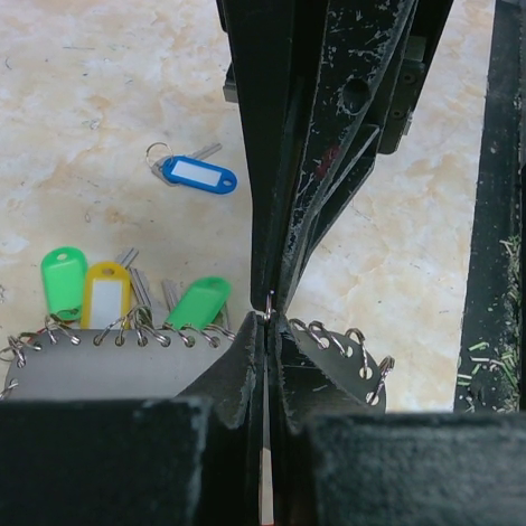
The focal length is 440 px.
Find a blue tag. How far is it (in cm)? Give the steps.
Location: (184, 170)
Edges: (162, 165), (236, 183)
Size in the image = sqrt((236 - 162)**2 + (183 - 165)**2) = 76 px
Physical size ~ 4.9 cm
Depth = focal length * physical size / size in the image = 440 * 4.9 / 76 = 28.4 cm
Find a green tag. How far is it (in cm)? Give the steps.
Location: (64, 265)
Edges: (44, 284), (83, 284)
Size in the image = 83 - 44 = 39 px
Physical size ~ 1.9 cm
Depth = focal length * physical size / size in the image = 440 * 1.9 / 39 = 21.4 cm
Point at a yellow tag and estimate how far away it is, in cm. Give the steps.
Location: (106, 291)
Edges: (84, 294), (130, 298)
Size in the image = sqrt((130 - 84)**2 + (298 - 294)**2) = 46 px
Physical size ~ 2.2 cm
Depth = focal length * physical size / size in the image = 440 * 2.2 / 46 = 21.0 cm
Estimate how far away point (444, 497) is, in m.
0.030
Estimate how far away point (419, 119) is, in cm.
35.3
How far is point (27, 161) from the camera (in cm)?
27.2
